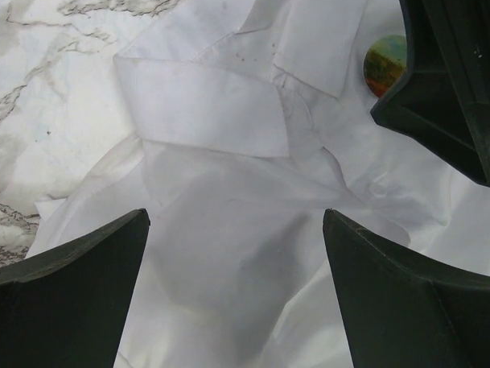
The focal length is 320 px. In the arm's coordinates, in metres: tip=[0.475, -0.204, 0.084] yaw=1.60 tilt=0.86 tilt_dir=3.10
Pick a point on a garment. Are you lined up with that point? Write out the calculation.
Garment: pixel (258, 138)
Spot straight below the gripper: (230, 206)
Offset right in the image ≈ 0.017 m
Offset up in the image ≈ 0.043 m
Image right, in the arm's axes = (cos(yaw), sin(yaw)) = (cos(1.60), sin(1.60)) = (-0.029, 1.000)
Image up, in the arm's axes = (-sin(yaw), cos(yaw)) = (-1.000, -0.029)
Move = offset right × image right + offset up × image up = 0.017 × (-0.029, 1.000) + 0.043 × (-1.000, -0.029) = (-0.043, 0.016) m
Target = tip + move = (0.475, -0.204) + (-0.043, 0.016) = (0.432, -0.188) m
Length of the move = √((-0.043)² + 0.016²) = 0.046 m
Lined up (within 0.02 m)? 0.046 ≥ 0.02, so no
